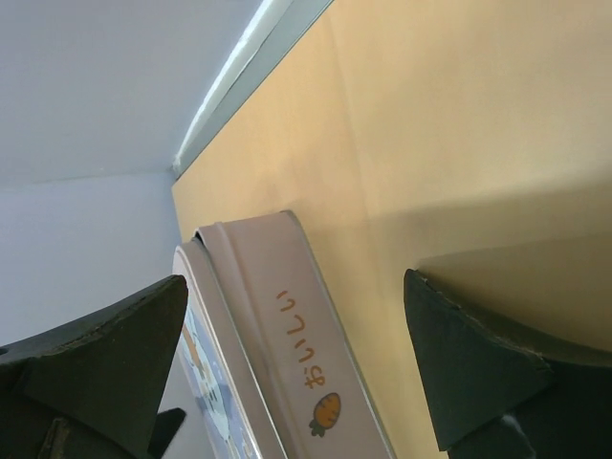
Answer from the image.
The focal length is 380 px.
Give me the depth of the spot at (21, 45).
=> 222 millimeters
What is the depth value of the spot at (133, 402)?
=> 103 millimeters
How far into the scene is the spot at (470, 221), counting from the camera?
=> 115 millimeters
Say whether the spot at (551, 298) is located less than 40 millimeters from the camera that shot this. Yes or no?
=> no
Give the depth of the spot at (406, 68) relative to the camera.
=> 126 millimeters
